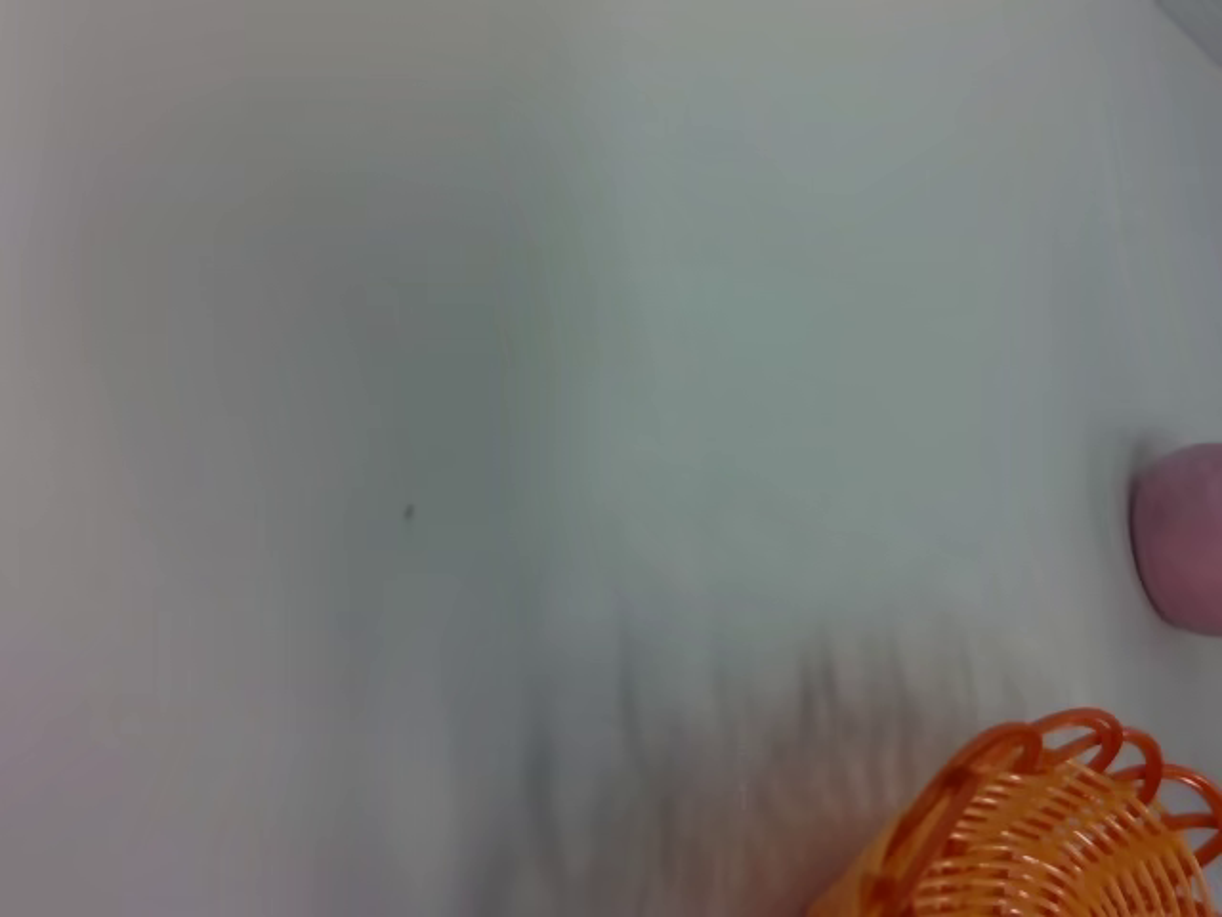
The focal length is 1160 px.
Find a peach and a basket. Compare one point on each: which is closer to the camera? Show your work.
Peach: at (1182, 535), depth ~ 35.1 cm
Basket: at (1041, 820), depth ~ 21.9 cm
Comparison: 21.9 < 35.1
Answer: basket
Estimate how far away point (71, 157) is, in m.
0.154
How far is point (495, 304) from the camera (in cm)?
20.1
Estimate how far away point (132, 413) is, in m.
0.152
